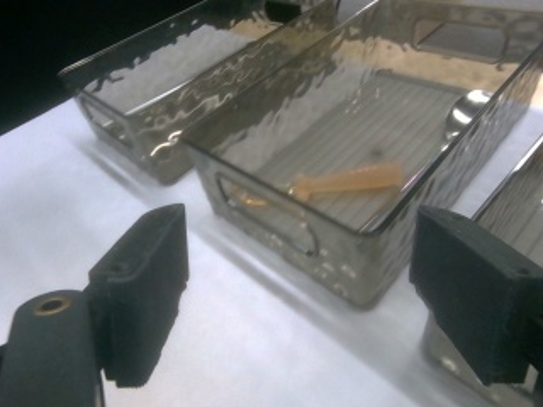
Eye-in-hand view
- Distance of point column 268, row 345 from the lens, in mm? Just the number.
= 219
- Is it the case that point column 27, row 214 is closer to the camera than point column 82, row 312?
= No
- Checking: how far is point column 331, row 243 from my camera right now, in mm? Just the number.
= 191
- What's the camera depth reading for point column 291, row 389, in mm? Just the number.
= 200
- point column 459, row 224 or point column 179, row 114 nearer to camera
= point column 459, row 224
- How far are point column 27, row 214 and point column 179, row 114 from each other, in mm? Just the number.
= 176
